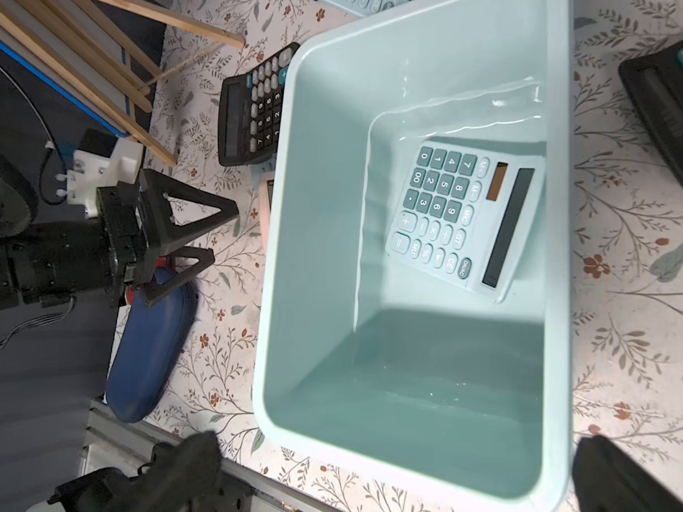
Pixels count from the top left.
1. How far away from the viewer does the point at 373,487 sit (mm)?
390 millimetres
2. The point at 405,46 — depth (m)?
0.278 metres
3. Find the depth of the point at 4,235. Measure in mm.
304 millimetres
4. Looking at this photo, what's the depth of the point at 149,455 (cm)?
61.8 centimetres
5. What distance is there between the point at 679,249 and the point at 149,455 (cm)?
70.4 centimetres
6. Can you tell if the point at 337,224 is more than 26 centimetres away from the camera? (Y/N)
Y
